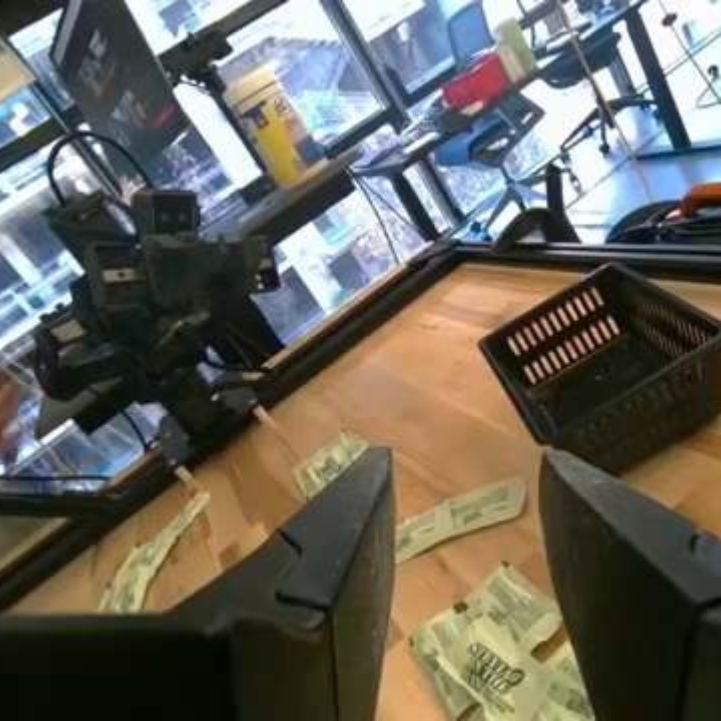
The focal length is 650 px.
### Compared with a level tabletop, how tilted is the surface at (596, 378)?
~0°

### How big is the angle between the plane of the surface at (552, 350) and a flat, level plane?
~83°

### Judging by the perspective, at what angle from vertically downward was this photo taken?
~70°

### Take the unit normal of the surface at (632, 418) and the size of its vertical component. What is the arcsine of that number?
~14°

